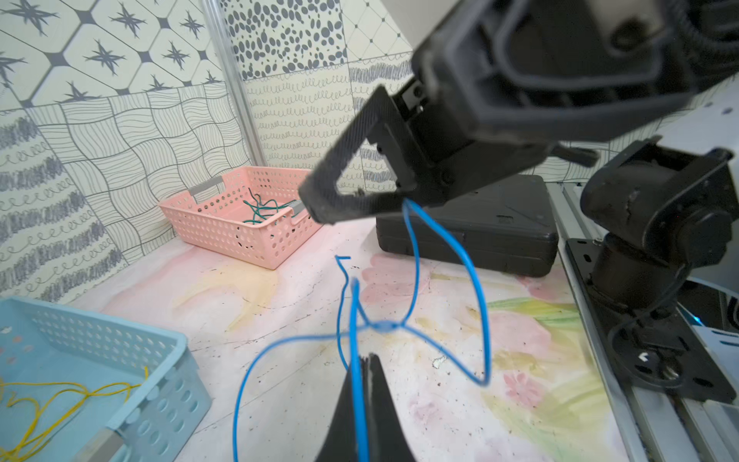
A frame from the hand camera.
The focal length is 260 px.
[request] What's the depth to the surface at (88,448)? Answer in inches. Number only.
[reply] 6.0
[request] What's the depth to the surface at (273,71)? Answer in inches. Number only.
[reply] 25.5
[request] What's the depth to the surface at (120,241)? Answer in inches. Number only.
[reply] 19.7
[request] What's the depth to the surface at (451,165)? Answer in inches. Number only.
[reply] 5.2
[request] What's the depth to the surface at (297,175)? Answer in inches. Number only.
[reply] 22.1
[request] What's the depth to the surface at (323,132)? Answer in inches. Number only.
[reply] 26.6
